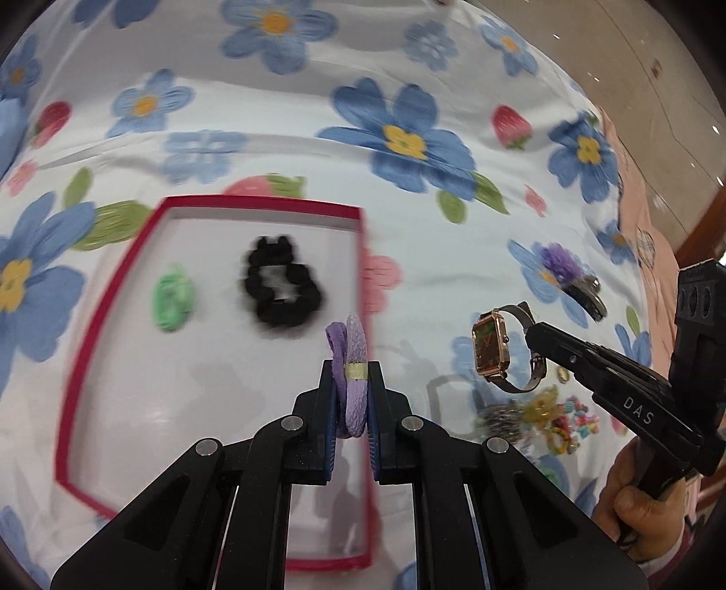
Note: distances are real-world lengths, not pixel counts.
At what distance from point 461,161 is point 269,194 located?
348 mm

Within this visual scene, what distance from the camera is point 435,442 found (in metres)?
0.069

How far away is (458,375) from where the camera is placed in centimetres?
21.6

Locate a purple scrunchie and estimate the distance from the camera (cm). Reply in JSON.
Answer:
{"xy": [561, 263], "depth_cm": 34.3}

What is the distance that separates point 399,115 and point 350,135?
119 millimetres

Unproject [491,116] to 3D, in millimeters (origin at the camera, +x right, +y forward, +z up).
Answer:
(295, 436, 380)

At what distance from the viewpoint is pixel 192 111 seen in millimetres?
291

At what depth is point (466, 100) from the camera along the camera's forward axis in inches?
16.20

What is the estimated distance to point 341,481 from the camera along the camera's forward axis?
14.8cm

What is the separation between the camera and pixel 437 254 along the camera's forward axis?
28.7cm

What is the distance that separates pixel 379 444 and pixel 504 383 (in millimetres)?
103

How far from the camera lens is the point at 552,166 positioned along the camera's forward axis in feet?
1.586

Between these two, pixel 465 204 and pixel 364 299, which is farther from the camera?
pixel 465 204

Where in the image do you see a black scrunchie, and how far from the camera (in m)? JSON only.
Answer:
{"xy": [282, 288], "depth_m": 0.211}

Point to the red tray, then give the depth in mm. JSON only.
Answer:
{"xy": [218, 202], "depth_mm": 252}

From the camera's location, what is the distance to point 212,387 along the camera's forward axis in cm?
17.0

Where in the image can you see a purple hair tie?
[352, 363]

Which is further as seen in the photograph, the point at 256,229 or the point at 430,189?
the point at 430,189

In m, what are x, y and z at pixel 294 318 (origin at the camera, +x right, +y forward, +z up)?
(-0.039, 0.196, -0.014)

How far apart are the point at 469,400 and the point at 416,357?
2.32 inches

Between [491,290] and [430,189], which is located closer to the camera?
[491,290]
